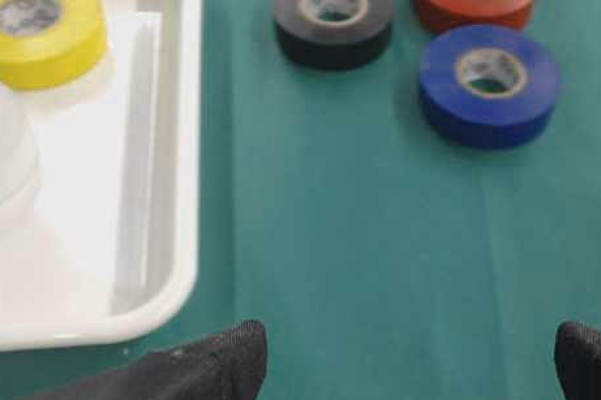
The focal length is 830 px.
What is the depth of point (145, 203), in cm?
39.6
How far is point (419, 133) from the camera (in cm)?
43.5
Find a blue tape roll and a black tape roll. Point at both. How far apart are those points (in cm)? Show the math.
Blue tape roll: at (492, 84), depth ≈ 45.6 cm
Black tape roll: at (321, 33), depth ≈ 44.4 cm
Offset across the image ≈ 9.6 cm
Depth offset = 45.6 - 44.4 = 1.2 cm
Total distance = sqrt(offset across the image^2 + depth offset^2) = sqrt(9.6^2 + 1.2^2) = 9.7 cm
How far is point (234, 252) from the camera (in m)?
0.386
